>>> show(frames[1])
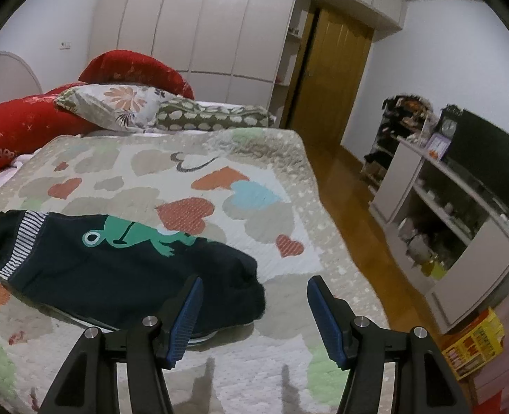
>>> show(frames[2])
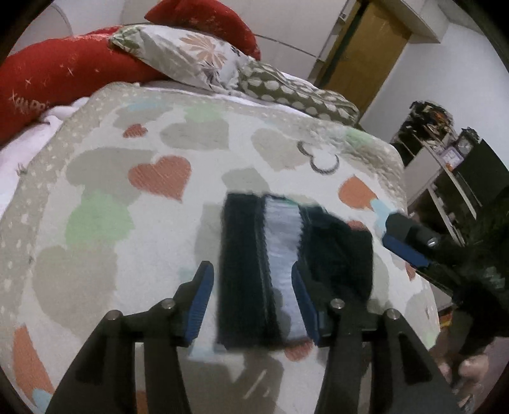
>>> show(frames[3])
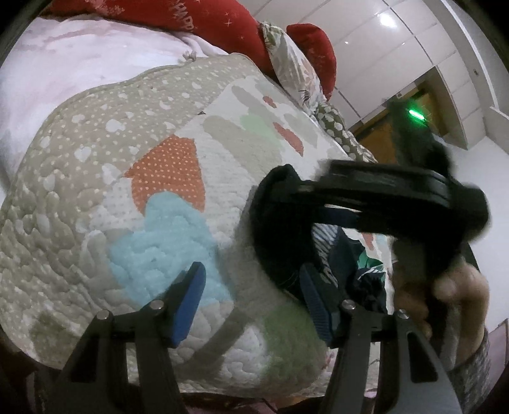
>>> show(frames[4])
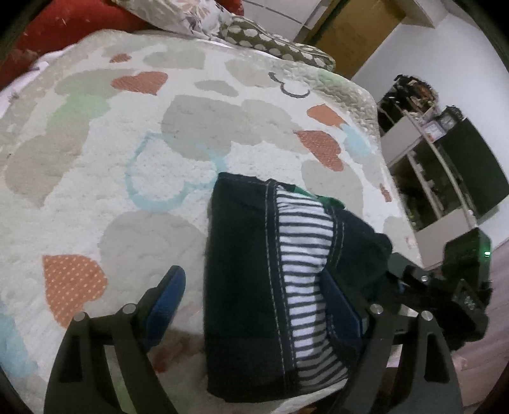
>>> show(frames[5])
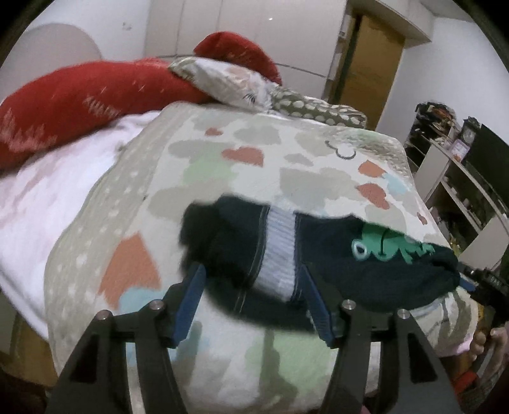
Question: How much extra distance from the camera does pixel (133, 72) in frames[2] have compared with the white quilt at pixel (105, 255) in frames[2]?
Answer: 0.20 m.

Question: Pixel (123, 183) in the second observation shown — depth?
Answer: 0.22 m.

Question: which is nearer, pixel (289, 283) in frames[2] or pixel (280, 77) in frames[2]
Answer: Pixel (289, 283) in frames[2].

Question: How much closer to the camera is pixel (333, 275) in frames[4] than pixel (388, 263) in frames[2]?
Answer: 0.17 m.

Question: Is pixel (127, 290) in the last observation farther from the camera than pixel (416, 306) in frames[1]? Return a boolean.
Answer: False

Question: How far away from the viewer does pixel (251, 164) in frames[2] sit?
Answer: 0.31 m.

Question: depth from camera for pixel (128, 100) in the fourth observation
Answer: 0.18 m.

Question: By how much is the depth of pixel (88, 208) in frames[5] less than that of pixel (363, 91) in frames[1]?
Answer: 2.16 m.

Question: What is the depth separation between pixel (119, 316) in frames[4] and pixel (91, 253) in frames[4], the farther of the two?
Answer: 0.04 m.

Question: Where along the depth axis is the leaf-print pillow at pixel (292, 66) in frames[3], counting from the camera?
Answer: 0.55 m.

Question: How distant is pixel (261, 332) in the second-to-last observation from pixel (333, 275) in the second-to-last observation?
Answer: 0.05 m.

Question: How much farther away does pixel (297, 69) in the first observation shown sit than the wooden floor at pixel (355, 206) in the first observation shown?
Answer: 0.63 m.

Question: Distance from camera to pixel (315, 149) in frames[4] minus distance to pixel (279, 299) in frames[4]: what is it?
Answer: 0.17 m.

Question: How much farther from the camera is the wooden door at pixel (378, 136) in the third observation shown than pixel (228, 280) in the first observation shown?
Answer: 2.09 m.

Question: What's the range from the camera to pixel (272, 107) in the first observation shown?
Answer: 2.57 m.

